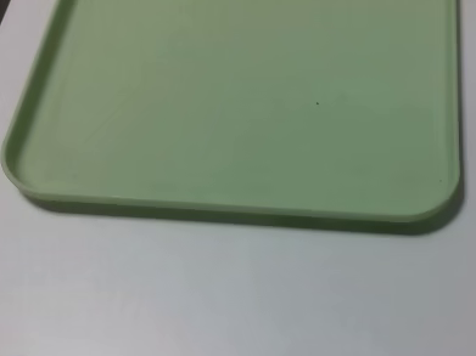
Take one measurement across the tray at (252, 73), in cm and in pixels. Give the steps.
True span ≈ 27.2 cm
Edges: (29, 80), (459, 80)
Apparent span = 459 − 29 = 430 px
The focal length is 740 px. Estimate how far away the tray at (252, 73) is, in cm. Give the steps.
Depth = focal length × true span / apparent span = 740 × 27.2 / 430 = 46.8 cm
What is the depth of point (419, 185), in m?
0.432
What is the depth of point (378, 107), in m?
0.464
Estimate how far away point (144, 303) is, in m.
0.397
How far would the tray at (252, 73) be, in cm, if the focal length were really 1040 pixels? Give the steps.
Depth = focal length × true span / apparent span = 1040 × 27.2 / 430 = 65.8 cm
